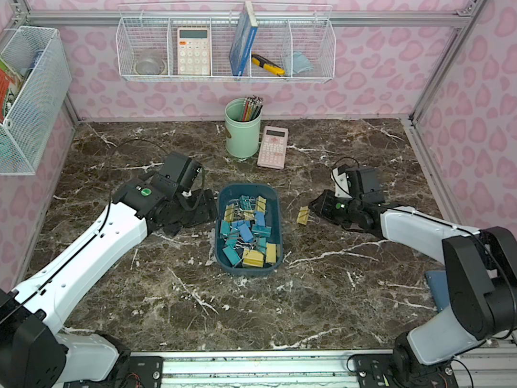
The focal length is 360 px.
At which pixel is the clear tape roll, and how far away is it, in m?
(143, 66), 0.990 m
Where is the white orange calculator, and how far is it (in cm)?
(193, 43), 95.5 cm
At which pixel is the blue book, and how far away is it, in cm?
(244, 39), 88.9 cm
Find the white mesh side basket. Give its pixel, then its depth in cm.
(15, 145), 74.0 cm
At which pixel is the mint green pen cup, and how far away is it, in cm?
(243, 140), 111.0 cm
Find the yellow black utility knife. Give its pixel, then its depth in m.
(259, 59), 0.999 m
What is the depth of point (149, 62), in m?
0.96
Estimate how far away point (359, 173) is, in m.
0.76
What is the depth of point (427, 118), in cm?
122.8
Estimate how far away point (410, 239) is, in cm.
60.9
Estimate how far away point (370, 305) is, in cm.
84.2
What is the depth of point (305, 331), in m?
0.81
